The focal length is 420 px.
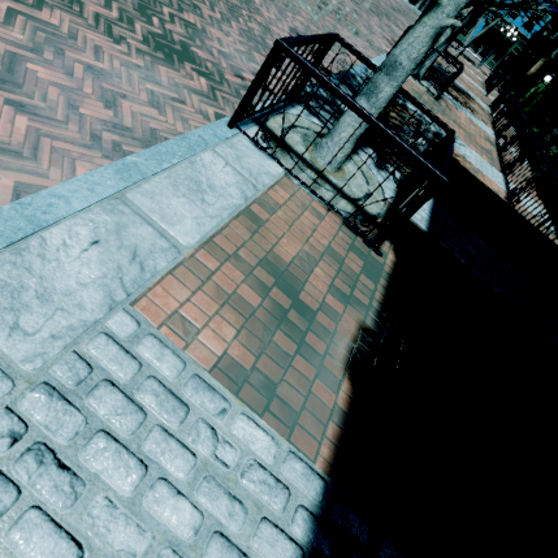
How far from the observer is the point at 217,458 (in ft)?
7.26

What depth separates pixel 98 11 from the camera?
449cm

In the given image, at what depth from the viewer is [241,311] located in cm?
289

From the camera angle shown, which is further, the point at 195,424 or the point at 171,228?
the point at 171,228

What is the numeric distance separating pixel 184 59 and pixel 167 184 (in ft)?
8.82

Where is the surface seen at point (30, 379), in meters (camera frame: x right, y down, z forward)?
(-1.12, 0.44, 1.94)

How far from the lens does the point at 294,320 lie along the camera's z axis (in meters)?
3.11

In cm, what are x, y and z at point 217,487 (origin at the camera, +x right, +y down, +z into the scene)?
(-29, 98, 214)

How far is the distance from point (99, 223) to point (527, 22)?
48.2m

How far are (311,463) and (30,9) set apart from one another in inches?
185

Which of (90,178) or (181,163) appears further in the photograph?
(181,163)

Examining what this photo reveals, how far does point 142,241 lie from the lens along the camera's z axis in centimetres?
273

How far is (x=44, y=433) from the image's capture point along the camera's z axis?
1.86 m

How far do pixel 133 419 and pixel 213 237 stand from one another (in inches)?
58.0

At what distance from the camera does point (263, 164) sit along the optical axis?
164 inches

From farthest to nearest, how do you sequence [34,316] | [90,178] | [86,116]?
[86,116] → [90,178] → [34,316]

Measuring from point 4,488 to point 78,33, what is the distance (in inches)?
164

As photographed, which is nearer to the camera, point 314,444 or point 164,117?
point 314,444

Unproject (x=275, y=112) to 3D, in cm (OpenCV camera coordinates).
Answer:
(-5, -212, 507)

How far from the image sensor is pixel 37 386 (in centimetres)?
194

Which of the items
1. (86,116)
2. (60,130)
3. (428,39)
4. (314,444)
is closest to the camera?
(314,444)

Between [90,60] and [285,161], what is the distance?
2.18 meters

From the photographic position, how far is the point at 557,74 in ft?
67.8
